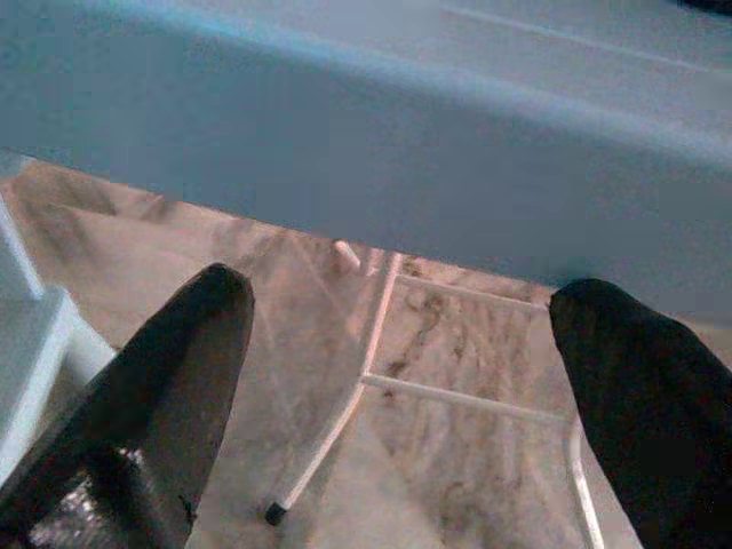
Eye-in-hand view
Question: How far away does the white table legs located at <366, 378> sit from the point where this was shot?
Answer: 713 millimetres

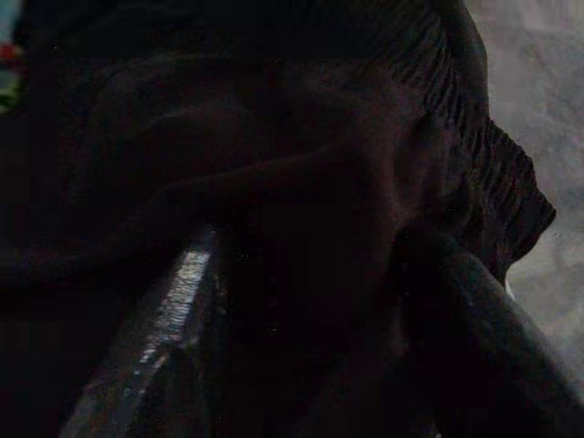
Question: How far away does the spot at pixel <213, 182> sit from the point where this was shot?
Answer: 91 millimetres

